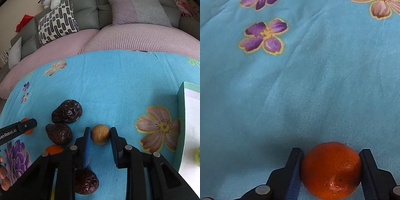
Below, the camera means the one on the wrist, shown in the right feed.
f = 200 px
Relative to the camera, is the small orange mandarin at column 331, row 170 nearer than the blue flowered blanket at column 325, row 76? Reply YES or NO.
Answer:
YES
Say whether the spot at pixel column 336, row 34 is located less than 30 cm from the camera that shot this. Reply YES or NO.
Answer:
YES
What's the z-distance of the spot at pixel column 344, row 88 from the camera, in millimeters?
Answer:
It's 141 mm away.
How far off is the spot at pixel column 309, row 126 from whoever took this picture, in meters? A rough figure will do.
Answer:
Roughly 0.13 m from the viewpoint.
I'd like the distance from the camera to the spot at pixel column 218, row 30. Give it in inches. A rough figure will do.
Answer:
6 in.
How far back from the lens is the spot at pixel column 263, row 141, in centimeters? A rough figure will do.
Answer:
Roughly 12 cm.
